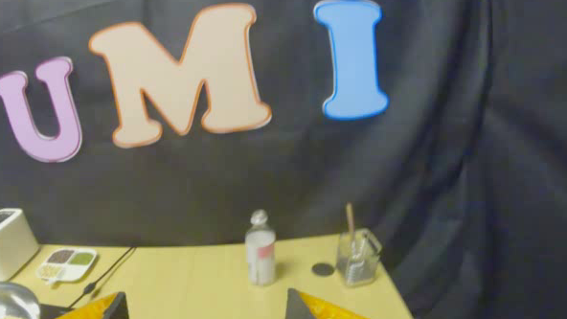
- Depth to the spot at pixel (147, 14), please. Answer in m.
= 0.549
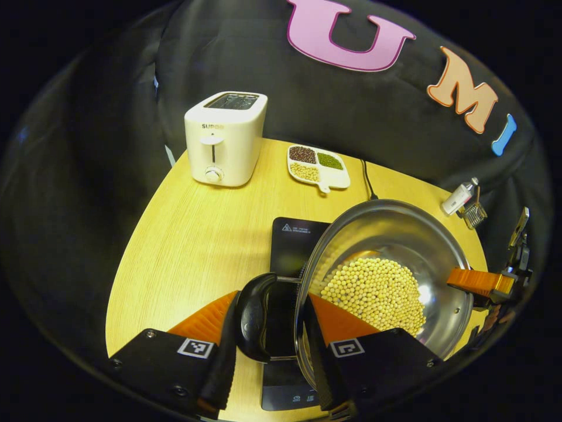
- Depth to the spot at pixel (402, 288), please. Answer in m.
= 0.188
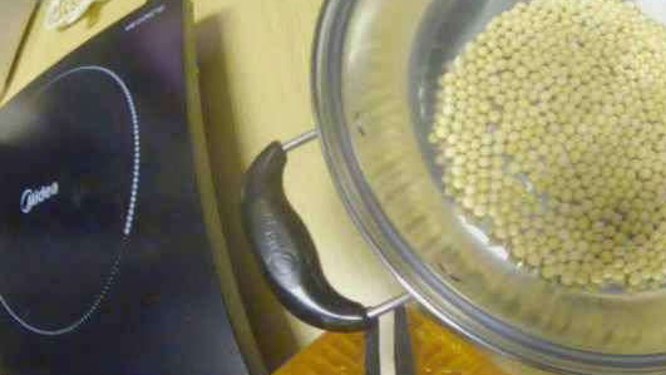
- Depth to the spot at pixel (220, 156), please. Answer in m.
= 0.250
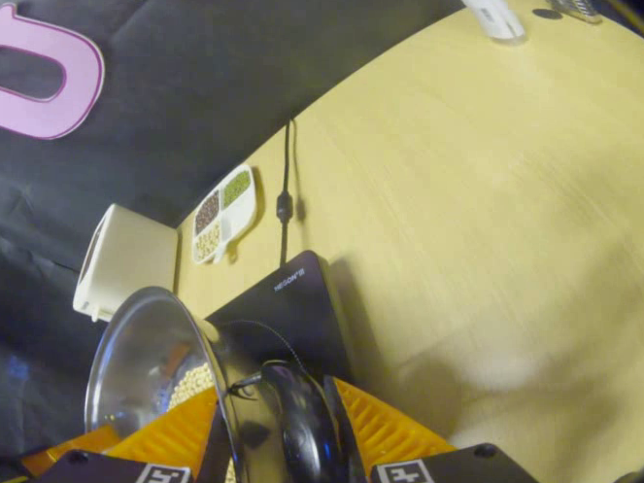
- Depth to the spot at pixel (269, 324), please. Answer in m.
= 0.249
